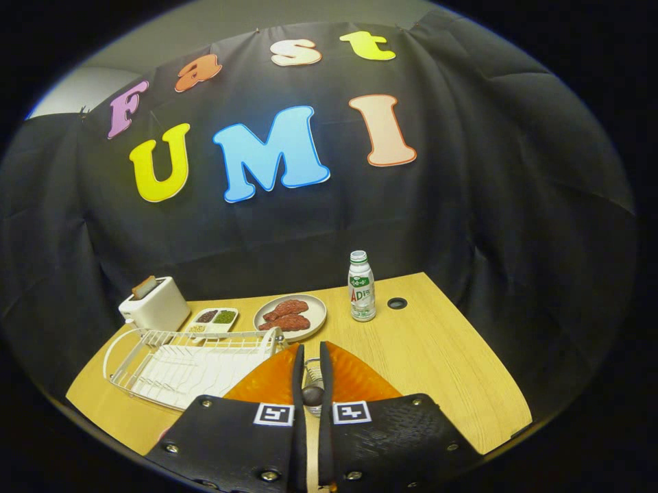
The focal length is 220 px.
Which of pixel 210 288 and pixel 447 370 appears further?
pixel 210 288

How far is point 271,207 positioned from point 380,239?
0.37 m

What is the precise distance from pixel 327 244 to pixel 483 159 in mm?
641

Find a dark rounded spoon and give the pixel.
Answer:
[312,395]

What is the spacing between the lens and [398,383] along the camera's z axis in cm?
32.1

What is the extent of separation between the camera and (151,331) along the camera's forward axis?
42.8cm

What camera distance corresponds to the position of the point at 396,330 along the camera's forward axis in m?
0.48

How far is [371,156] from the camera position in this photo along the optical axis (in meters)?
0.63

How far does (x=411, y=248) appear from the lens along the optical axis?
0.74m

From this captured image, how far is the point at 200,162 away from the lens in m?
0.61

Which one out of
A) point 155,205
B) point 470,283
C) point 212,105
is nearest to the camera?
point 212,105

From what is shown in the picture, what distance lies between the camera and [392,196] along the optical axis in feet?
2.23

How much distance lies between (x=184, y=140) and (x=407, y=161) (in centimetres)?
75.2

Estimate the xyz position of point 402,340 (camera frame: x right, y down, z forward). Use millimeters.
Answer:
(167, 236, 439)

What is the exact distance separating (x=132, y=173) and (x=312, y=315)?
0.91 meters

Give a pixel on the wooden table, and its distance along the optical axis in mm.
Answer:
[431,356], 368 mm

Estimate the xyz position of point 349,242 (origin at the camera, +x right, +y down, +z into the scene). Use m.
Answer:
(0.065, -0.017, 0.720)

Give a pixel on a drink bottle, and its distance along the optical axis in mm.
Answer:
[361,286], 494 mm

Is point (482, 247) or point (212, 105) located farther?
point (482, 247)

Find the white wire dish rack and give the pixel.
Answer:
(184,366)

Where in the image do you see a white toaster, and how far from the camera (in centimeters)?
[153,304], 47.2 centimeters

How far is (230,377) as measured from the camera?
36.4 cm
